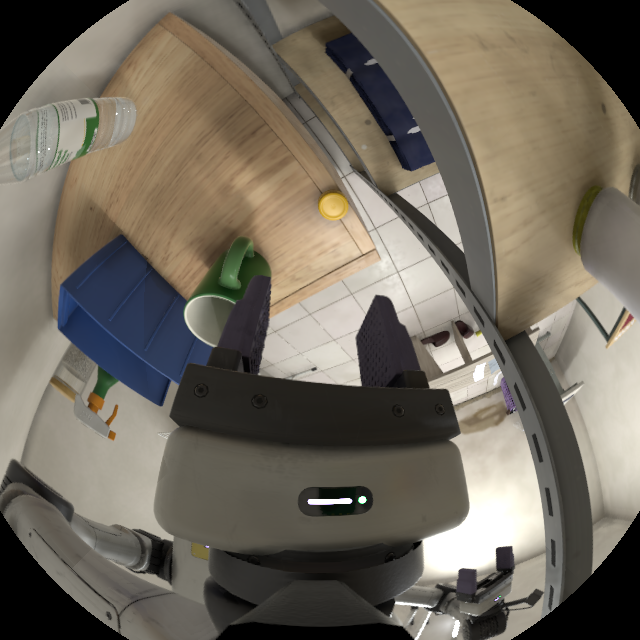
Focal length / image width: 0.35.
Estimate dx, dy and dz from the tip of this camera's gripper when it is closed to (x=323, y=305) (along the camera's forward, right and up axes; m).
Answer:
(1.238, 0.022, 0.083)

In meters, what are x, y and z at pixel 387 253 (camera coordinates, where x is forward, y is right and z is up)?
(1.109, 0.355, 0.350)

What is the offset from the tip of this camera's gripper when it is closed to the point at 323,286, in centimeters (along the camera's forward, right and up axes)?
(16.0, 0.6, 3.8)

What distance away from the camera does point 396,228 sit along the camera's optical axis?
1006mm

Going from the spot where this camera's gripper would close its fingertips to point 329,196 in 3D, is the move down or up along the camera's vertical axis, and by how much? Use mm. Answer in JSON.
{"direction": "up", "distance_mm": 114}

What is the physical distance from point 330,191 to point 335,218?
0.029 meters

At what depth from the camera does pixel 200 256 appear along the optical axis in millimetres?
252

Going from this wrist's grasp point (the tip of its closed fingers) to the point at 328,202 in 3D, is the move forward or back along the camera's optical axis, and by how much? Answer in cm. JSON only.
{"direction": "forward", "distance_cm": 6.9}

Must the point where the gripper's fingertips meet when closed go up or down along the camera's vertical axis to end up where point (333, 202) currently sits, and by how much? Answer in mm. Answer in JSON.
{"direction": "up", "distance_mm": 110}

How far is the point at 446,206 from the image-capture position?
895 mm

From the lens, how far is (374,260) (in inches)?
10.33

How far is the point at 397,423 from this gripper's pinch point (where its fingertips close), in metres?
0.083

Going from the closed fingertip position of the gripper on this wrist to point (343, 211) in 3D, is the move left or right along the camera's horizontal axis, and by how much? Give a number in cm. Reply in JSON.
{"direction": "right", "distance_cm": 2.5}

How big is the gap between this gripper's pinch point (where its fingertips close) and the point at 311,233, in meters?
0.139

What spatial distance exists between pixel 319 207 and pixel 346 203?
2.7 centimetres

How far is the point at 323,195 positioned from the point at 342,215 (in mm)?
28

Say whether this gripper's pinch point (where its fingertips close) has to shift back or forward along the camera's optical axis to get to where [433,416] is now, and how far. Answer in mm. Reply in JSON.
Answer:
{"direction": "back", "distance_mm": 66}

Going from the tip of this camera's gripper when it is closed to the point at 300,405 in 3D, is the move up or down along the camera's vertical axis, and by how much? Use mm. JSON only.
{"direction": "down", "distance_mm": 30}

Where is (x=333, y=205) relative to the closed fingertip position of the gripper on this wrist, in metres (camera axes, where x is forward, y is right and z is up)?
(0.071, 0.014, 0.107)

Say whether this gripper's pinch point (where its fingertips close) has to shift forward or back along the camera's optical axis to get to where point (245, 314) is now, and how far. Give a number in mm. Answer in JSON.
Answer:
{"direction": "back", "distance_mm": 41}
